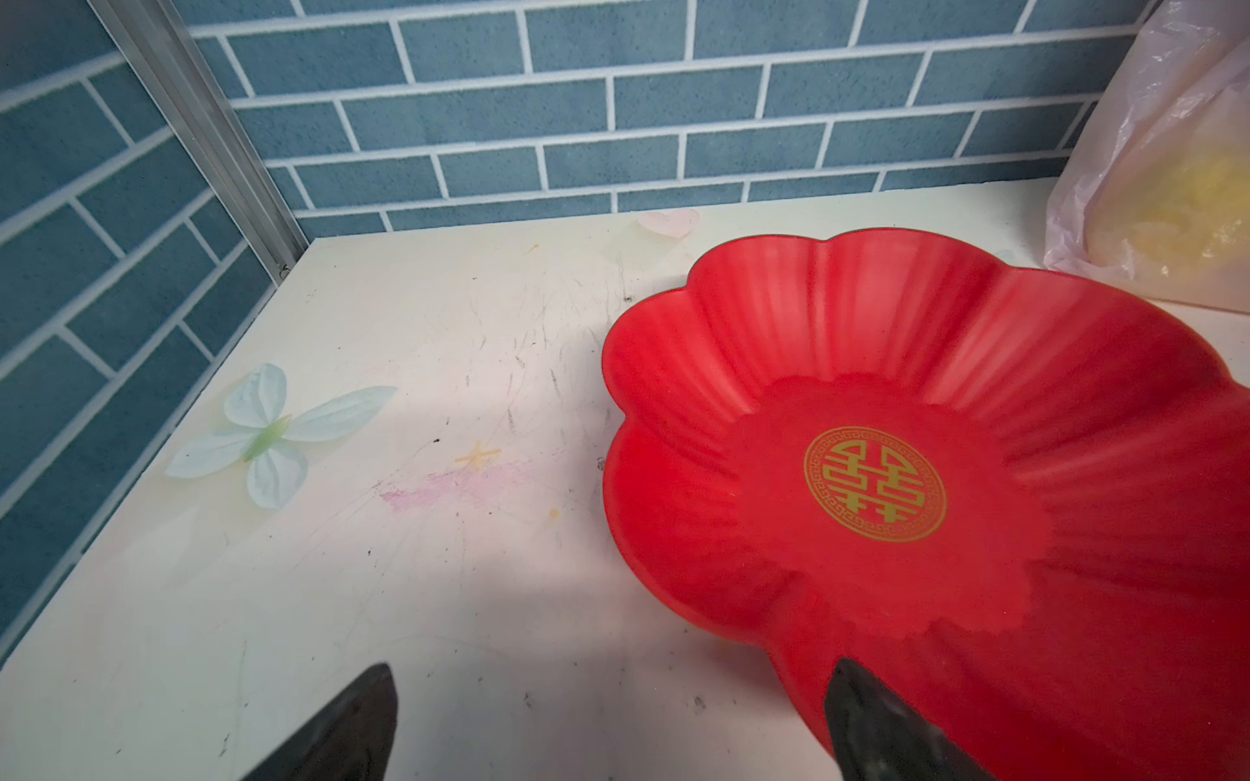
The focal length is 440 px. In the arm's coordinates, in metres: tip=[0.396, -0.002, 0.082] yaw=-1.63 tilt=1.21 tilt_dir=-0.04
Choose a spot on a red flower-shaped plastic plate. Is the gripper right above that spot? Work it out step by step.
Red flower-shaped plastic plate: at (926, 476)
Where the gripper would land: (613, 747)
Offset right in the picture: about 0.150 m
Offset up in the picture: about 0.096 m
Picture right, in the arm's axes = (cos(yaw), sin(yaw)) = (cos(-1.63), sin(-1.63)) = (-0.059, -0.998)
Picture up, in the arm's axes = (-sin(yaw), cos(yaw)) = (0.998, -0.059)
Move = offset right * picture right + offset up * picture up = 0.150 * (-0.059, -0.998) + 0.096 * (0.998, -0.059) = (0.087, -0.155) m
New position = tip + move = (0.396, -0.002) + (0.087, -0.155) = (0.483, -0.157) m
Length of the move = sqrt(0.087^2 + (-0.155)^2) = 0.178 m
Lined up (within 0.02 m)? 0.178 >= 0.02, so no
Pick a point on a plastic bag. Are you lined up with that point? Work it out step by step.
Plastic bag: at (1126, 223)
Where the gripper would land: (613, 747)
Offset right in the picture: about 0.320 m
Offset up in the picture: about 0.240 m
Picture right, in the arm's axes = (cos(yaw), sin(yaw)) = (cos(-1.63), sin(-1.63)) = (-0.059, -0.998)
Picture up, in the arm's axes = (-sin(yaw), cos(yaw)) = (0.998, -0.059)
Move = offset right * picture right + offset up * picture up = 0.320 * (-0.059, -0.998) + 0.240 * (0.998, -0.059) = (0.221, -0.334) m
New position = tip + move = (0.396, -0.002) + (0.221, -0.334) = (0.617, -0.336) m
Length of the move = sqrt(0.221^2 + (-0.334)^2) = 0.400 m
Lined up (within 0.02 m)? 0.400 >= 0.02, so no
